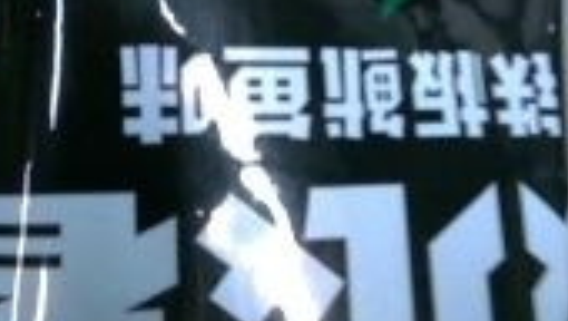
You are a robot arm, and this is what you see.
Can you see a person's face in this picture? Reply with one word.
No
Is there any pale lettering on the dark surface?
Yes, there are large pale characters printed on the dark surface.
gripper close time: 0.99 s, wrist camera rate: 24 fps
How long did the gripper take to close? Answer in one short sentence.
The gripper took 0.99 s to close.
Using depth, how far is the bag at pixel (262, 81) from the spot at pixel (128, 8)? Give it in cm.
1.3 centimetres
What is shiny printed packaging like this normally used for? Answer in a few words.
Holding and protecting a product
